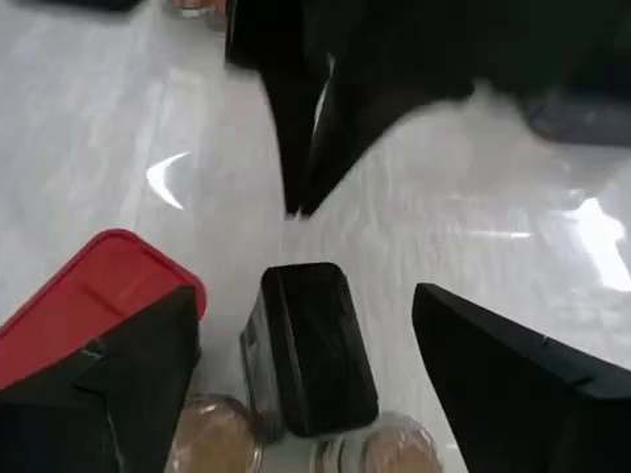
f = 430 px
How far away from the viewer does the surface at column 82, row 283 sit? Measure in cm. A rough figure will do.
It's roughly 14 cm from the lens.

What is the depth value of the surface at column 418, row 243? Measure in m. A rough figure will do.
0.28 m.

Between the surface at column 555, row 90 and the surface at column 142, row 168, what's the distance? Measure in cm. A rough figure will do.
Around 23 cm.

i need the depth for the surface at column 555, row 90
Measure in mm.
Its depth is about 80 mm.

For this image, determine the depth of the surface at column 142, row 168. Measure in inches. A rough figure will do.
It's about 10 in away.

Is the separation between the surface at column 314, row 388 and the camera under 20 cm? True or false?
True.

